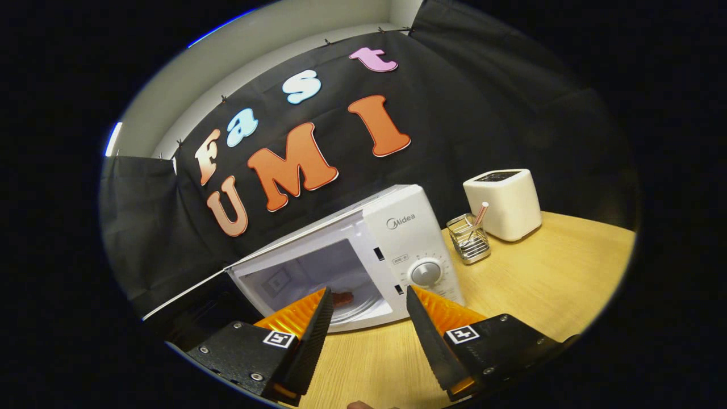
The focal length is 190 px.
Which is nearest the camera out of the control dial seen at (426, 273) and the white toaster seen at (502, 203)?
control dial
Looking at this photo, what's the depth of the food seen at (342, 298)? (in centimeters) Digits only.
38.4
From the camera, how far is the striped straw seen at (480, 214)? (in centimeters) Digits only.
33.1
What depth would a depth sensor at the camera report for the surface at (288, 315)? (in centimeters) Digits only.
9.2
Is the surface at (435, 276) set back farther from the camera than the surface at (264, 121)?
no
